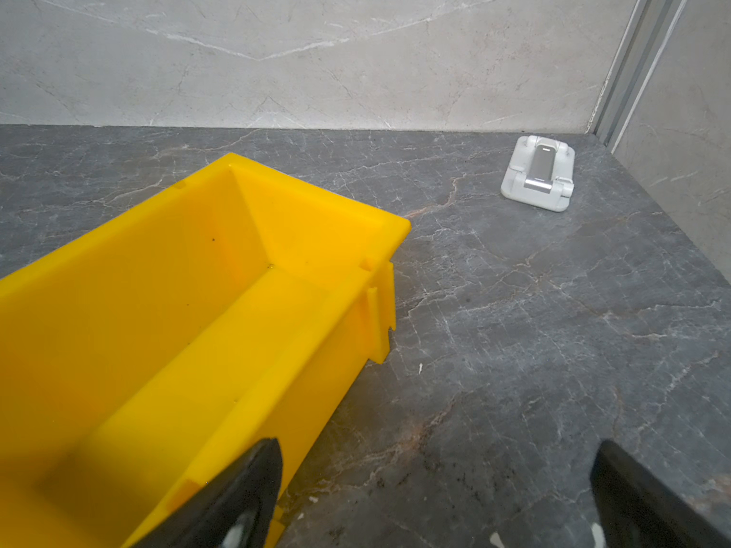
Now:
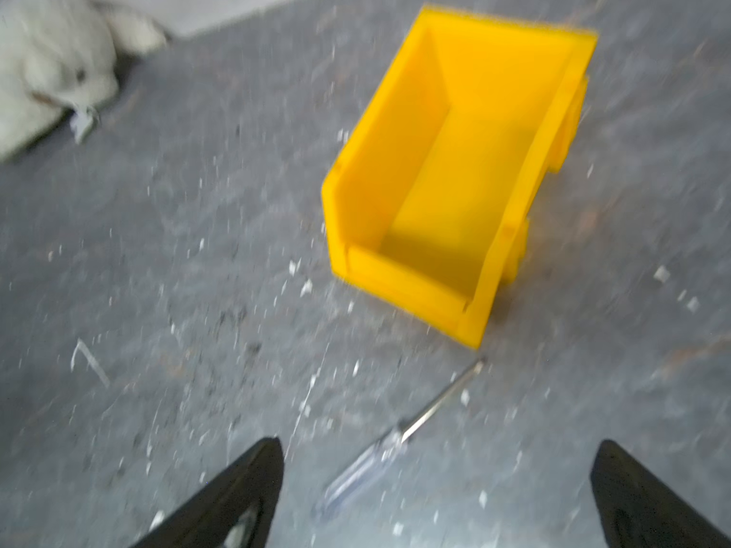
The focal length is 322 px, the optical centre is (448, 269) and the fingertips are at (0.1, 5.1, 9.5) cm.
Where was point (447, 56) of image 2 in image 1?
[258, 206]
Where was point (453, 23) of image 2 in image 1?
[257, 168]
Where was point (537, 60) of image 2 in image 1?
[352, 229]
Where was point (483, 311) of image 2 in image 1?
out of view
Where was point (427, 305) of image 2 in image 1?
out of view
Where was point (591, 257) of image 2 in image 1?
[407, 503]
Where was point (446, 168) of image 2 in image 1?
[236, 340]
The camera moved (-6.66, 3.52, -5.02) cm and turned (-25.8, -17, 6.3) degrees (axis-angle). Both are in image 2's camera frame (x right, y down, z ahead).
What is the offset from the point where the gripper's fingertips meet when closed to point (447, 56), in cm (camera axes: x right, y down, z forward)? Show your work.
In image 1: (258, 206)
Lens distortion: small
With the camera's turn undone = (258, 206) rotated by (25.8, 17, -6.3) degrees = (335, 69)
Shift in x = 335 - 447 = -112 px
Pixels from centre = 335 - 448 = -113 px
Depth = (focal length * move right - pixels from centre * move ahead) / shift = (322 * (-6.66) - (-113) * (-5.02)) / (-112) = (-2144.52 - 567.26) / (-112) = -2711.78 / (-112) = 24.2 cm
Right of the camera ≈ -0.1 cm
Down from the camera ≈ -14.9 cm
Offset = (right, down, depth) - fingertips = (-0.1, -14.9, 24.2) - (0.1, 5.1, 9.5) = (-0.2, -20.0, 14.7) cm
If I closed now, would that point be between the fingertips? no
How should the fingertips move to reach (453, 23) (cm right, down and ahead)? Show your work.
In image 1: (257, 168)
Lens distortion: small
With the camera's turn undone = (257, 168) rotated by (25.8, 17, -6.3) degrees = (321, 21)
Shift in x = 321 - 453 = -132 px
Pixels from centre = 321 - 448 = -127 px
Depth = (focal length * move right - pixels from centre * move ahead) / shift = (322 * (-6.66) - (-127) * (-5.02)) / (-132) = (-2144.52 - 637.54) / (-132) = -2782.06 / (-132) = 21.1 cm
Right of the camera ≈ 0.3 cm
Down from the camera ≈ -15.1 cm
Offset = (right, down, depth) - fingertips = (0.3, -15.1, 21.1) - (0.1, 5.1, 9.5) = (0.2, -20.2, 11.6) cm
If I closed now, would that point be between the fingertips? no
